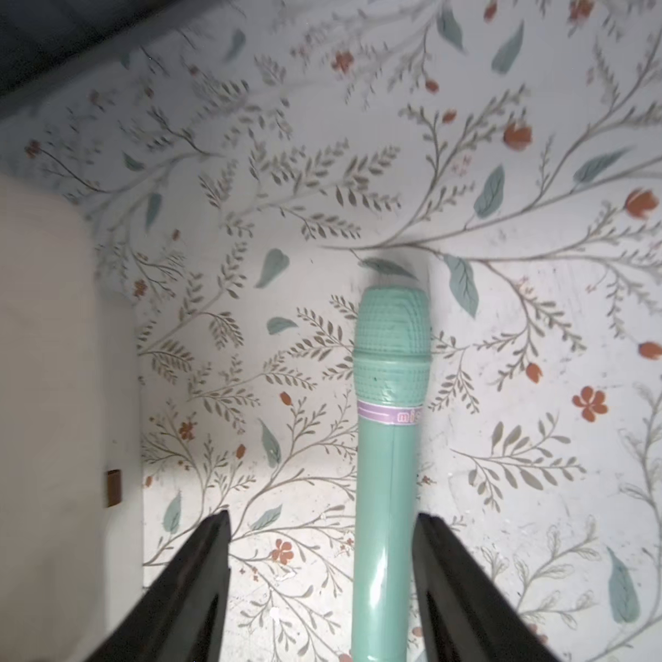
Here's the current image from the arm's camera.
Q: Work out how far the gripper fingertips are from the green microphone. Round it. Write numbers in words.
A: Five inches.
